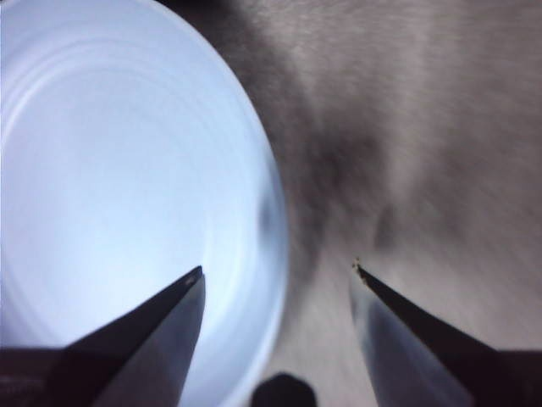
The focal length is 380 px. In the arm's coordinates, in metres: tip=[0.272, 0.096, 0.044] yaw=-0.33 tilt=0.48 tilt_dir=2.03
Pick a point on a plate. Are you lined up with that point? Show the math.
Plate: pixel (140, 175)
Going straight down, the gripper lands at: (309, 271)
Offset right in the picture ≈ -0.079 m
Offset up in the picture ≈ 0.039 m
Picture right, in the arm's axes = (cos(yaw), sin(yaw)) = (cos(-0.33), sin(-0.33)) = (0.946, -0.324)
Picture up, in the arm's axes = (-sin(yaw), cos(yaw)) = (0.324, 0.946)
Move = offset right · picture right + offset up · picture up = -0.079 · (0.946, -0.324) + 0.039 · (0.324, 0.946) = (-0.062, 0.062) m
New position = tip + move = (0.272, 0.096) + (-0.062, 0.062) = (0.210, 0.158) m
Distance to move = √((-0.062)² + 0.062²) = 0.088 m
Lined up (within 0.02 m)? 0.088 ≥ 0.02, so no
